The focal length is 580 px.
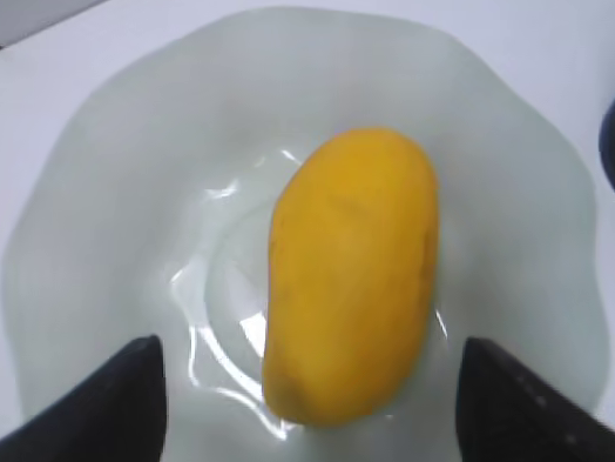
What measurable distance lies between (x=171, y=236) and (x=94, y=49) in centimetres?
10.8

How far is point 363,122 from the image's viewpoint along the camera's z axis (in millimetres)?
244

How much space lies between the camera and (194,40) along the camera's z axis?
227 millimetres

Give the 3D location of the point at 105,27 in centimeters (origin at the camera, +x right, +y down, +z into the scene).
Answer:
(-10.2, -10.2, 28.9)

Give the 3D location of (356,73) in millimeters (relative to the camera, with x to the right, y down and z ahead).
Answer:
(20, -64, 234)

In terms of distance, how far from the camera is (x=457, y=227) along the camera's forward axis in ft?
0.78

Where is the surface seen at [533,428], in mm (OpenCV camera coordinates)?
(33, 29, 86)

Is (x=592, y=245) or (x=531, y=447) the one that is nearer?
(x=531, y=447)

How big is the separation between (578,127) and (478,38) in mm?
60

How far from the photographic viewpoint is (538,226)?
0.21 metres

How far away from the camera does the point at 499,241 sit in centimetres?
22.2

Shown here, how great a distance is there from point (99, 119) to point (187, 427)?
0.13 metres

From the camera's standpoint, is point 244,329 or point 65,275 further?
point 244,329

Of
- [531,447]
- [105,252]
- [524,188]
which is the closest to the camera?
[531,447]

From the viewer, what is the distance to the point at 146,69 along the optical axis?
0.737 ft

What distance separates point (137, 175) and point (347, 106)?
93 millimetres

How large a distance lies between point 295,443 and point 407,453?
4.5 centimetres

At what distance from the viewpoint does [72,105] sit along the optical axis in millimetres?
280

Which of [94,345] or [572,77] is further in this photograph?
[572,77]

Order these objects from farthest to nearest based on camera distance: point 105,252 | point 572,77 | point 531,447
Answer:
1. point 572,77
2. point 105,252
3. point 531,447

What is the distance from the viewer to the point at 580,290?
0.791ft

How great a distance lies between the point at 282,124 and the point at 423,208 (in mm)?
81

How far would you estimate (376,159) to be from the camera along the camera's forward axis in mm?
207
